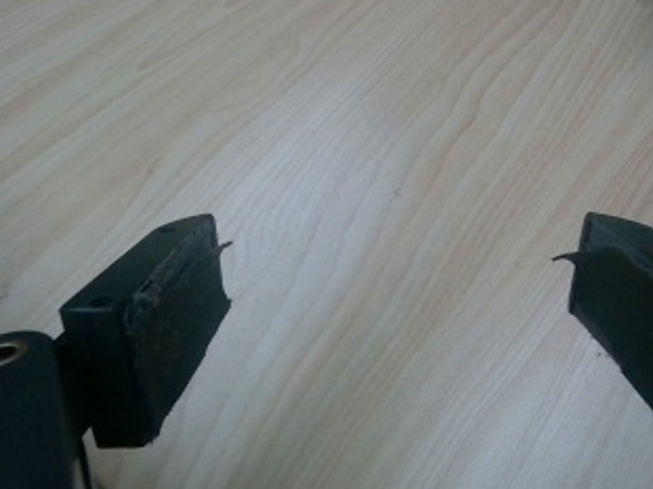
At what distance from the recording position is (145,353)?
7.4 cm

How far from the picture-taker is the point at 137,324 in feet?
0.24

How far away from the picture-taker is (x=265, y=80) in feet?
0.95

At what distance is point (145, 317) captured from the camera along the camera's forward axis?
74mm

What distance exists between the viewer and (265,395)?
0.687ft

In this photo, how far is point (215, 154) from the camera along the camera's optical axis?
268 mm

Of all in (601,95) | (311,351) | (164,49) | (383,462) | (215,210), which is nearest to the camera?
(383,462)

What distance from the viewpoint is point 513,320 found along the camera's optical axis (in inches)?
8.57

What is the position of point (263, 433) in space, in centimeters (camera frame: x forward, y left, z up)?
(20.2, 2.7, -8.3)

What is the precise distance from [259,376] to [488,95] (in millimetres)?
215

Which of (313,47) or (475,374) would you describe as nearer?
(475,374)

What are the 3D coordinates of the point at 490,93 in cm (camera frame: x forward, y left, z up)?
(27.9, -10.4, 9.6)

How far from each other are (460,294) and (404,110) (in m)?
0.12

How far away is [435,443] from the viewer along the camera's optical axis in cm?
19.7

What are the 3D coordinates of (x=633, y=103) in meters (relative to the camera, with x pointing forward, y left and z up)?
(0.271, -0.194, 0.089)

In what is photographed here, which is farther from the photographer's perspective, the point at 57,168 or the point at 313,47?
the point at 313,47

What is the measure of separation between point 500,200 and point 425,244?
0.05 metres

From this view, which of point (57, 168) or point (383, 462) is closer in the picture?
point (383, 462)

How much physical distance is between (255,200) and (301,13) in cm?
15.2

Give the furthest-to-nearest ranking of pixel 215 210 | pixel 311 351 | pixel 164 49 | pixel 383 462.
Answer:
pixel 164 49 → pixel 215 210 → pixel 311 351 → pixel 383 462

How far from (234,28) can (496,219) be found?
0.709ft

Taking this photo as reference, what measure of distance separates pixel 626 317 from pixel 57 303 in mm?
243

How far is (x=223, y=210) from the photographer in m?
0.25
